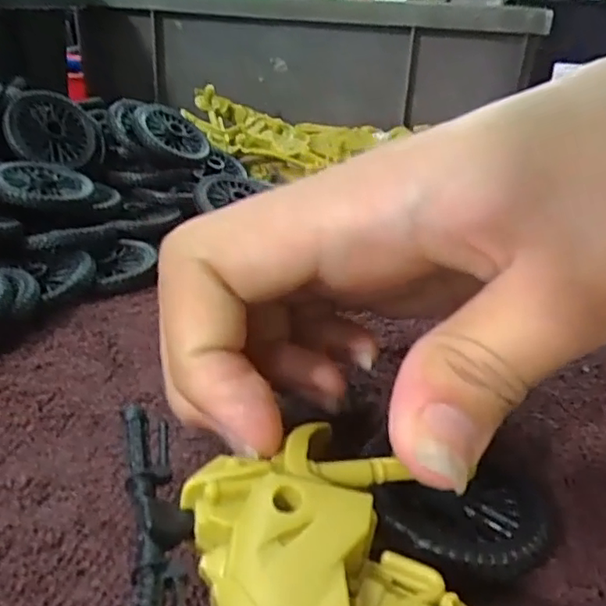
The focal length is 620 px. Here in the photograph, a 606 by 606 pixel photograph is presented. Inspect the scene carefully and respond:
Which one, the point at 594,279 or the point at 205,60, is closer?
the point at 594,279

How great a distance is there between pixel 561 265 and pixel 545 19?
370 mm

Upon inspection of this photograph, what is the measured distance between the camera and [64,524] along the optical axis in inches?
4.87

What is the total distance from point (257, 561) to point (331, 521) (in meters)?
0.01

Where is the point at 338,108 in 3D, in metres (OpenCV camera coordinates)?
(0.027, -0.146, 0.468)

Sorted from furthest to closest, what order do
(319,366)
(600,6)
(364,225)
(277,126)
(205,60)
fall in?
(600,6)
(205,60)
(277,126)
(319,366)
(364,225)

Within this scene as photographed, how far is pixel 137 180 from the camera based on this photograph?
10.99 inches

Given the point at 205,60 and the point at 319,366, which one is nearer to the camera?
the point at 319,366

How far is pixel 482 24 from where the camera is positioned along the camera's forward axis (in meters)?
0.40

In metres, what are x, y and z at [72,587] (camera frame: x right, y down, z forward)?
(-0.041, 0.051, 0.110)

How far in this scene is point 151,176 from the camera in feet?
0.91

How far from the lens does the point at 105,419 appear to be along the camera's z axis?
153 mm

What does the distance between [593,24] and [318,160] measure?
0.93 meters

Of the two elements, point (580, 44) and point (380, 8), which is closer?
point (380, 8)

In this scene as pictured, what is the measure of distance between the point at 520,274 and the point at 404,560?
5.4 cm

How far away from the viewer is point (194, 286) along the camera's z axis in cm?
11.8

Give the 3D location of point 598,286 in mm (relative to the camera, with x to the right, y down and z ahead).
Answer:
(49, -3, 103)

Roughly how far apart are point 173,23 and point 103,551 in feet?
1.37

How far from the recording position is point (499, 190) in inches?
4.26

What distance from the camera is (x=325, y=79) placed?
448 mm

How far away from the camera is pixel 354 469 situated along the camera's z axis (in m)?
0.11

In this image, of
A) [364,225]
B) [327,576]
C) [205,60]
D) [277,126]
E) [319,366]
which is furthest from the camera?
[205,60]
